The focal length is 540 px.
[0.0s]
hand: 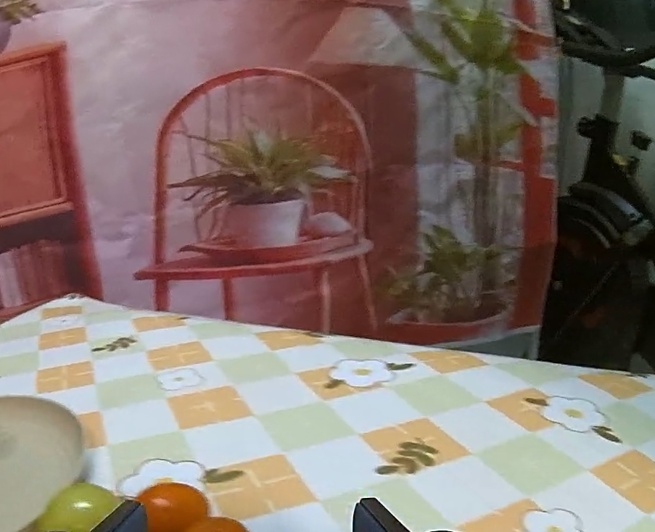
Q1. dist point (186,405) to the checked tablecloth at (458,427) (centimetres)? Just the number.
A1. 20.7

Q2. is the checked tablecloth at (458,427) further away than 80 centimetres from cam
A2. no

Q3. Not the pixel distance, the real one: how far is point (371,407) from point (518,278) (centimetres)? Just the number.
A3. 97.8

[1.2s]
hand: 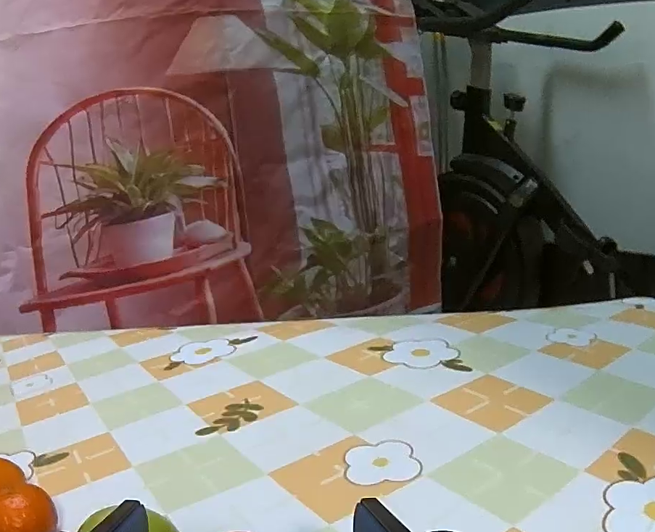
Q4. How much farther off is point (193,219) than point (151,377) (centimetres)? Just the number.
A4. 62.5

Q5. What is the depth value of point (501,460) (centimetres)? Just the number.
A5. 24.7

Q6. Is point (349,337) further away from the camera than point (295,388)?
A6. yes

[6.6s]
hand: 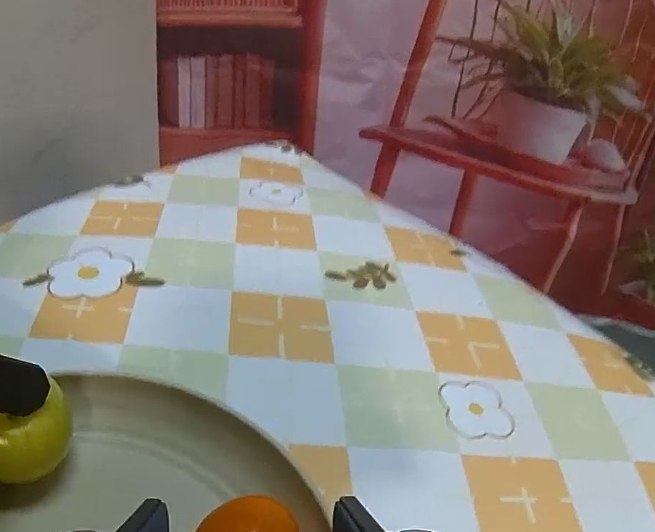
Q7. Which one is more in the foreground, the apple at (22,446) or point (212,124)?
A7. apple at (22,446)

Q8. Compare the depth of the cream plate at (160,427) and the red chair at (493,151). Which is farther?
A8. red chair

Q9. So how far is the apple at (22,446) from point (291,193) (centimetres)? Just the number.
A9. 32.0

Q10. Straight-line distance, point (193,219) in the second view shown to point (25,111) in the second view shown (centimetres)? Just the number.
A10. 38.5

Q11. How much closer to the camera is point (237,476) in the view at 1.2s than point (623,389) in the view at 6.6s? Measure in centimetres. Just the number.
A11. 4.7

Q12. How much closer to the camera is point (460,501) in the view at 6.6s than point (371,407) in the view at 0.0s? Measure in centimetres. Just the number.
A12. 18.0

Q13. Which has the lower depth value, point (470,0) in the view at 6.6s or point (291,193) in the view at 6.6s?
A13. point (291,193) in the view at 6.6s

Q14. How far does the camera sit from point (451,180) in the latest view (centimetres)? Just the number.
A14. 78.1

